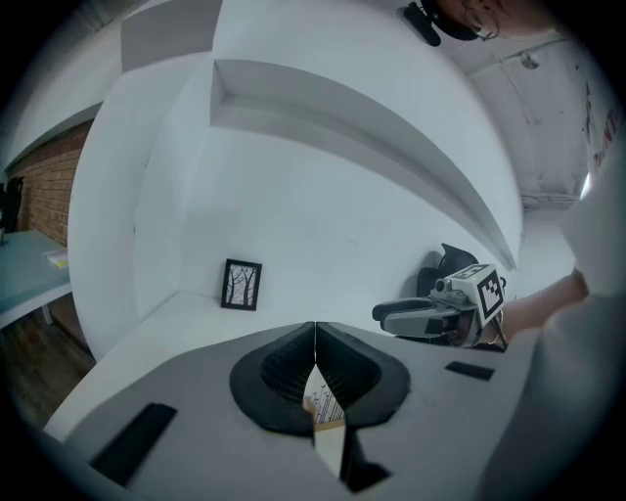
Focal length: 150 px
[request] Is the distance from the camera to the surface at x=355, y=282 smaller than the distance from the camera to the surface at x=199, y=297? (Y/N)
[reply] N
[request] From the camera's viewpoint, is the surface at x=380, y=255 closer in than the surface at x=294, y=261? (Y/N)
[reply] N
[request] 200 millimeters — is the surface at x=341, y=282 closer than that to the camera? (Y/N)
[reply] N
[request] How far off is the surface at x=407, y=171 from whoever took this picture?
[reply] Approximately 567 millimeters
[request] How far apart are the surface at x=407, y=171 and the surface at x=380, y=255 in real space, point to point?
[reply] Approximately 414 millimeters
[request] I want to know how far the surface at x=309, y=236 is from the camera.
[reply] Approximately 491 millimeters
